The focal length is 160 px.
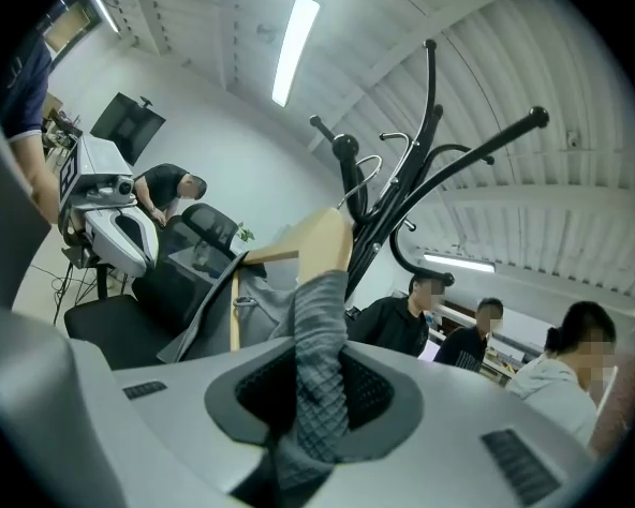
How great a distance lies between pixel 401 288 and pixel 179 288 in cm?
356.5

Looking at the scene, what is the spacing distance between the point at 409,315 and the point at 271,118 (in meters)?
2.82

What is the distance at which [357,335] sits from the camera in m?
0.85

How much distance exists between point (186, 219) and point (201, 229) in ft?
0.34

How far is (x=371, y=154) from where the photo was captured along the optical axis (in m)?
1.79

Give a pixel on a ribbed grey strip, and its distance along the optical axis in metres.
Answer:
(320, 338), 0.088 metres

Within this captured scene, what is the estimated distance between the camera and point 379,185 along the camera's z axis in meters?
2.26

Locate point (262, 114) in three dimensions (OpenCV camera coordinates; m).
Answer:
(-0.787, -2.013, 1.832)

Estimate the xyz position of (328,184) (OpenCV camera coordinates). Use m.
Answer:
(0.169, -1.039, 2.313)

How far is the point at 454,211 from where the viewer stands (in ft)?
5.48

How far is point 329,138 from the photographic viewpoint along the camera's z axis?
25.1cm

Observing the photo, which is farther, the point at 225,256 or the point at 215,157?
the point at 215,157

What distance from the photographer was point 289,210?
213.2 cm

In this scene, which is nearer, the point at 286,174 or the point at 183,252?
the point at 183,252

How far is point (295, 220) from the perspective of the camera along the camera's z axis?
217.6cm

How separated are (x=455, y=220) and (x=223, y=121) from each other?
133.85 inches

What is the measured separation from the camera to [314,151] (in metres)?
2.19

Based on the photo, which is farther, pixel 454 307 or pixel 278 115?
pixel 454 307
